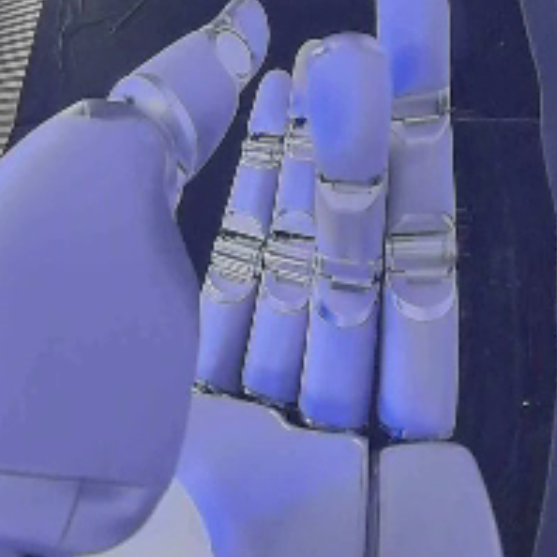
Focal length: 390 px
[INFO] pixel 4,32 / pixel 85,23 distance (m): 0.526
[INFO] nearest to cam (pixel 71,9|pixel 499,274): pixel 499,274
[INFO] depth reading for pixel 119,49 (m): 0.876
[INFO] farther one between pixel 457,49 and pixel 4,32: pixel 4,32
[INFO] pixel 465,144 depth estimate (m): 0.777
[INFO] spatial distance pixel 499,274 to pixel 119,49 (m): 1.015
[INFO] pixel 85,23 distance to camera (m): 0.913
